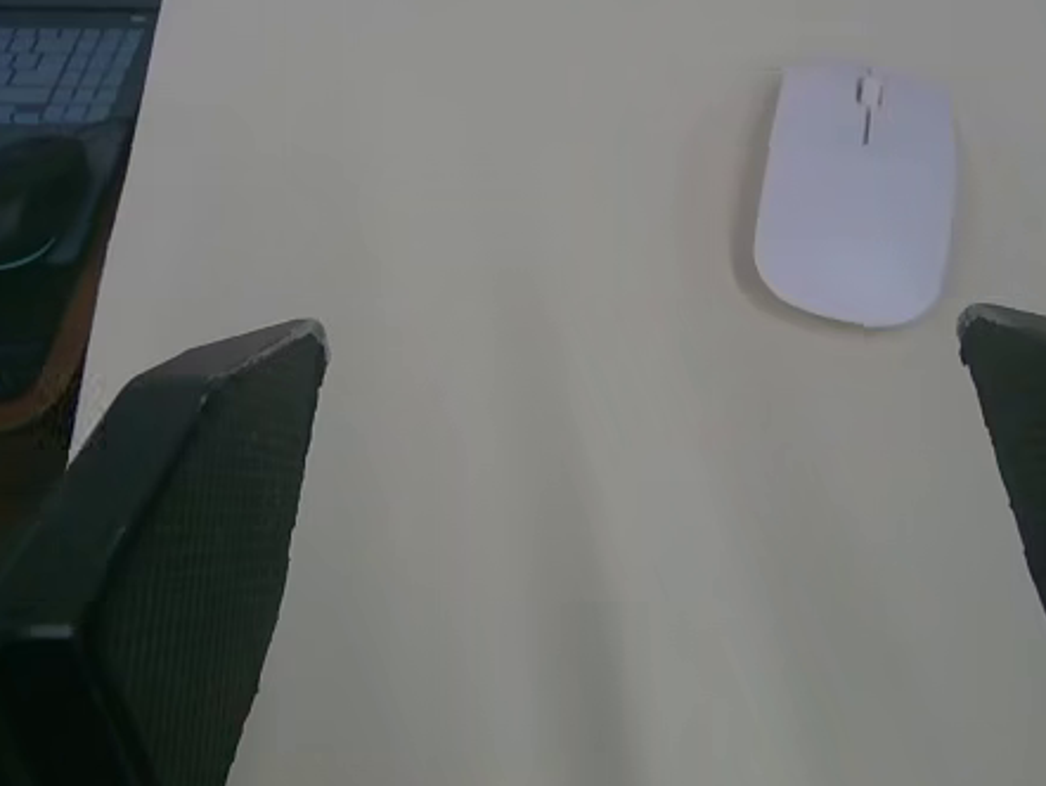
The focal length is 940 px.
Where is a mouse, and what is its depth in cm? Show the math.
Pixel: (862, 164)
Edges: (765, 180), (952, 210)
Size in the image = √((952 - 765)² + (210 - 180)²) = 189 px
True size ≈ 5.6 cm
Depth = focal length × true size / size in the image = 940 × 5.6 / 189 = 27.9 cm
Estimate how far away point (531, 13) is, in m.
0.352
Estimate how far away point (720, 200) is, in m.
0.290
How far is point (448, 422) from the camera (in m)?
0.238
